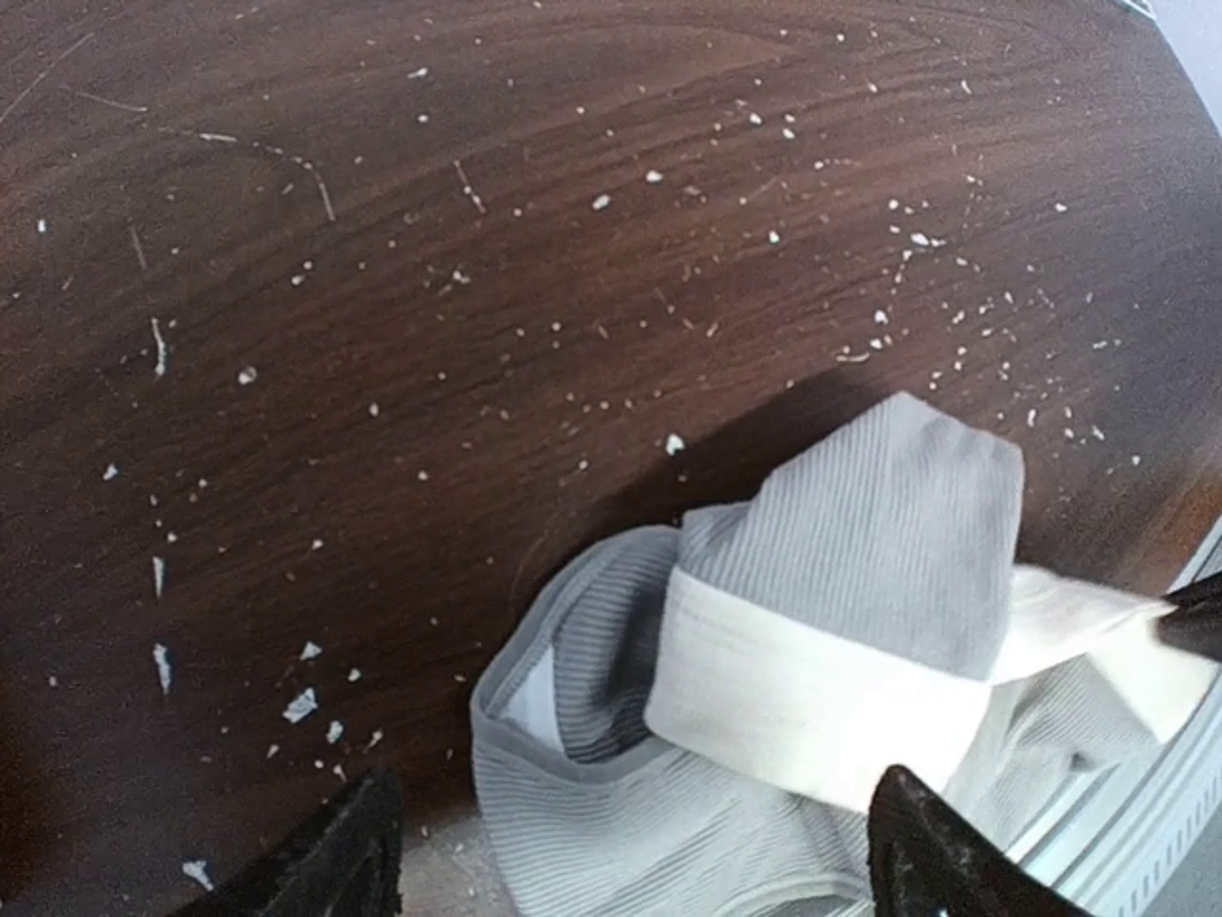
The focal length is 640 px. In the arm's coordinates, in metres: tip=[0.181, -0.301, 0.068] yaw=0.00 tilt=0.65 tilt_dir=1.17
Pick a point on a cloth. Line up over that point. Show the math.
Cloth: at (697, 705)
Where the gripper would land: (572, 730)
Offset right in the picture ~ 0.022 m
Offset up in the picture ~ 0.010 m
Picture right, in the arm's axes = (cos(yaw), sin(yaw)) = (cos(0.00), sin(0.00)) = (1.000, 0.000)
Picture up, in the arm's axes = (-sin(yaw), cos(yaw)) = (0.000, 1.000)
Move = offset right * picture right + offset up * picture up = 0.022 * (1.000, 0.000) + 0.010 * (0.000, 1.000) = (0.022, 0.010) m
New position = tip + move = (0.181, -0.301) + (0.022, 0.010) = (0.203, -0.291) m
Distance to move = sqrt(0.022**2 + 0.010**2) = 0.024 m
Lined up already (within 0.02 m)? 0.024 >= 0.02, so no
